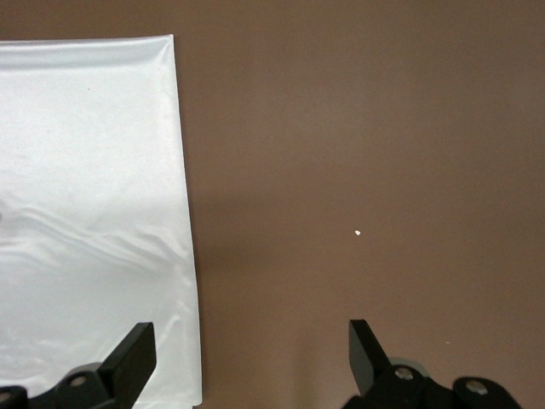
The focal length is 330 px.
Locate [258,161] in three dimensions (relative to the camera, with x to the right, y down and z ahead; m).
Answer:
(-0.028, -0.078, 0.580)

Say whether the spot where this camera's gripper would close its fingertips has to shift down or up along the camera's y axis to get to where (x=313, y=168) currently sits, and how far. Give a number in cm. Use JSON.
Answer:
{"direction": "up", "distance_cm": 12.6}

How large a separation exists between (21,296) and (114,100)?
397 mm

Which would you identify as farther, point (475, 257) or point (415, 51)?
point (475, 257)

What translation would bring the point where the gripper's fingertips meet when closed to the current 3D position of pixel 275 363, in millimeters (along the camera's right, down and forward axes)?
(13, 246, 473)

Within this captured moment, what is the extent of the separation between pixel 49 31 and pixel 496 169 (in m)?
0.808

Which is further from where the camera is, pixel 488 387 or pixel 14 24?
pixel 14 24

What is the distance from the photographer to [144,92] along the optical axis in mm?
556

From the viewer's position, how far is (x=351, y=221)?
602 millimetres

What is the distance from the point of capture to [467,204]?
605 mm

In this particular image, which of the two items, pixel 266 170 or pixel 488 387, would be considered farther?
pixel 266 170

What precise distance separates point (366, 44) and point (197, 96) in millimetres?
302

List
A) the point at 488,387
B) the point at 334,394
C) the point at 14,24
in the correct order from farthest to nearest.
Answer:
the point at 334,394 → the point at 14,24 → the point at 488,387

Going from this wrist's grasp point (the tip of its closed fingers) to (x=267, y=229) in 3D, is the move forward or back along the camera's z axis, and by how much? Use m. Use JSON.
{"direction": "forward", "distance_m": 0.434}

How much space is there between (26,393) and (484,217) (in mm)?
693

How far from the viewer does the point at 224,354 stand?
2.068 feet

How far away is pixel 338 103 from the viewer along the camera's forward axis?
571 millimetres

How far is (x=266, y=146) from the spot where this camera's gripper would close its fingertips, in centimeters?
44.4

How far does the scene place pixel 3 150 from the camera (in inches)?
22.09

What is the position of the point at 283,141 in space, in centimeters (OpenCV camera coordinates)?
(1.5, -11.2, 57.7)

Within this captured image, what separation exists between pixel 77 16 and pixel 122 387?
623 mm

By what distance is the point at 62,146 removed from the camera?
0.564m

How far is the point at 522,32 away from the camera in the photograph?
0.565 metres

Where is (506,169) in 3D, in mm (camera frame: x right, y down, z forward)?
(425, -67, 598)

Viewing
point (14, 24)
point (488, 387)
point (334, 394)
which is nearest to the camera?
point (488, 387)

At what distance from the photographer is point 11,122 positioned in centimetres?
55.5

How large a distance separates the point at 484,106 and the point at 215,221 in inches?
20.51
